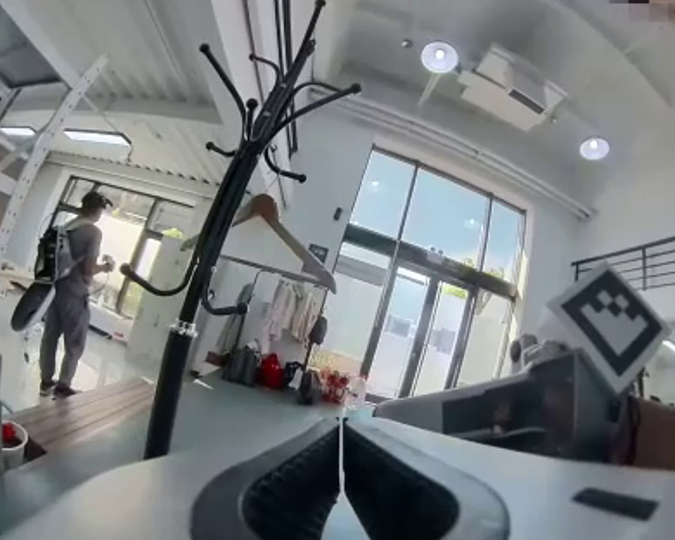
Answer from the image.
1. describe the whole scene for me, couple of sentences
It's a bright, high-ceilinged indoor space seen at a tilt, with tall glass doors and windows at the back. A black coat stand with a wooden hanger is in front, and clothes hang on a rail behind it with bags below. Someone with a backpack stands on the left, and dark gripper jaws show at the bottom.
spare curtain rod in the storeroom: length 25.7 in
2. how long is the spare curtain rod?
25.7 in
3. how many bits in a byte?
8 bits
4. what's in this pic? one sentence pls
A wide-angle gripper view of a black coat stand with a wooden hanger in a bright room with big glass doors.
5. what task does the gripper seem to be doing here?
Probably handling a hanger at the coat stand
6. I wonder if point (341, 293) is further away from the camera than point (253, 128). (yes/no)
Yes
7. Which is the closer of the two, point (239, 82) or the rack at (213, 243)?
The rack at (213, 243).
